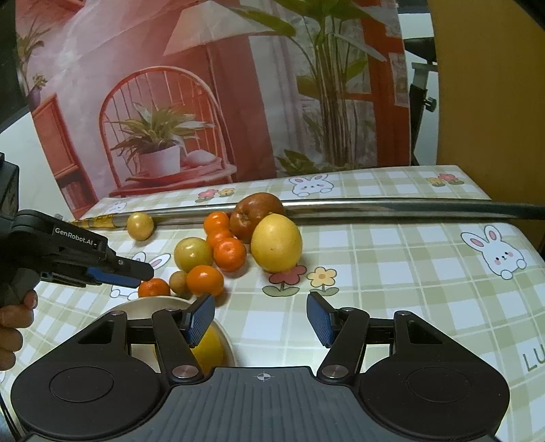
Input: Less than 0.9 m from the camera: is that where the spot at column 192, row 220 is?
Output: yes
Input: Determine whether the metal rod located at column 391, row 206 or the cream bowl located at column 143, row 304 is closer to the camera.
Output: the cream bowl
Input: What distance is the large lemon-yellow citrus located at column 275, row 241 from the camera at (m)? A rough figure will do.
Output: 0.25 m
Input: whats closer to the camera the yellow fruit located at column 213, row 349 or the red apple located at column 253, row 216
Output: the yellow fruit
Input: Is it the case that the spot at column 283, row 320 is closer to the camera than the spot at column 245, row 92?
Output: yes
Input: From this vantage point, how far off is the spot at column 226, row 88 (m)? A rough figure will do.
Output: 0.56 m
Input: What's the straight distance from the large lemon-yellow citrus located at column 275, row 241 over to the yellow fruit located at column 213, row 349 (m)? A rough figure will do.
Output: 0.12 m
